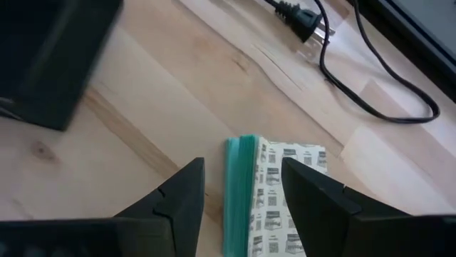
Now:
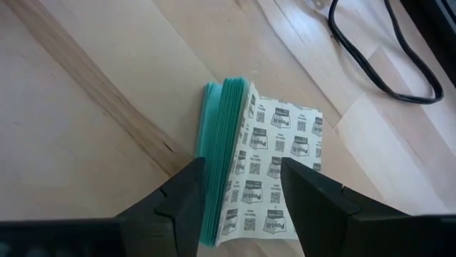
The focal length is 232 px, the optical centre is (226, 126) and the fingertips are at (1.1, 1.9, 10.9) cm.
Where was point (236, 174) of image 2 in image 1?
[257, 208]
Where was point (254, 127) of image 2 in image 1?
[268, 167]
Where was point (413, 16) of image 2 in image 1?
[398, 46]
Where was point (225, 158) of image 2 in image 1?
[246, 197]
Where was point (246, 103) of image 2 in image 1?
[258, 153]
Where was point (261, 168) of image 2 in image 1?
[277, 200]
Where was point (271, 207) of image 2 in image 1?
[290, 231]
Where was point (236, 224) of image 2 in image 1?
[262, 248]
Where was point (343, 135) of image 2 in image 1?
[347, 162]
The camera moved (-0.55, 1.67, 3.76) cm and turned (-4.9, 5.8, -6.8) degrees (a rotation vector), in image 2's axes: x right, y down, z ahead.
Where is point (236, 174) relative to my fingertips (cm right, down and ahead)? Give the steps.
Match in image 1: (257, 208)
Lens distortion: small
Without the rotation = (257, 208) rotated by (4.9, -5.8, 6.8) degrees = (224, 187)
Shift in y = 187 - 174 = 13 px
Pixels from centre = 187 - 126 = 61 px
Depth = (focal length * move down - pixels from centre * move ahead) / shift = (232 * 1.67 - 61 * 3.76) / 13 = (387.44 - 229.36) / 13 = 158.08 / 13 = 12.2 cm
Right of the camera = (x - centre x) * depth / focal length = (236 - 226) * 12.2 / 232 = 0.5 cm
Down from the camera = (y - centre y) * depth / focal length = (174 - 126) * 12.2 / 232 = 2.5 cm
From the fingertips = (right, down, depth) - fingertips = (0.5, 2.5, 12.2) - (1.1, 1.9, 10.9) = (-0.6, 0.6, 1.3) cm
If I closed now, would that point be between the fingertips? maybe
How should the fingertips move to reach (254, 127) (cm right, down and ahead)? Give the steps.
Match in image 1: (268, 167)
Lens distortion: small
Without the rotation = (268, 167) rotated by (4.9, -5.8, 6.8) degrees = (240, 150)
Shift in y = 150 - 127 = 23 px
Pixels from centre = 150 - 126 = 24 px
Depth = (focal length * move down - pixels from centre * move ahead) / shift = (232 * 1.67 - 24 * 3.76) / 23 = (387.44 - 90.24) / 23 = 297.2 / 23 = 12.9 cm
Right of the camera = (x - centre x) * depth / focal length = (254 - 226) * 12.9 / 232 = 1.6 cm
Down from the camera = (y - centre y) * depth / focal length = (127 - 126) * 12.9 / 232 = 0.1 cm
From the fingertips = (right, down, depth) - fingertips = (1.6, 0.1, 12.9) - (1.1, 1.9, 10.9) = (0.5, -1.8, 2.0) cm
If I closed now, would that point be between the fingertips? no
